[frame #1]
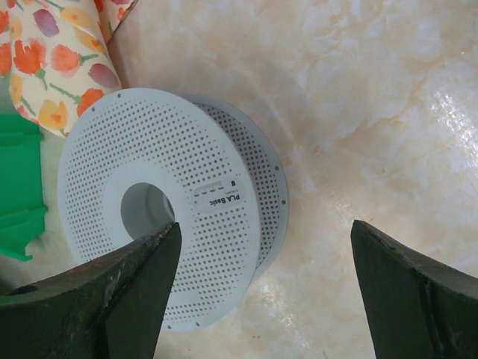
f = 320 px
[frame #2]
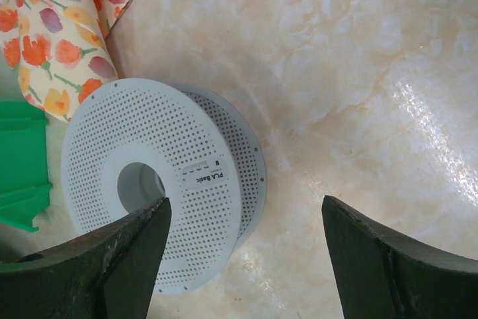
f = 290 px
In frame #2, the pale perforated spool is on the left.
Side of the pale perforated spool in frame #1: left.
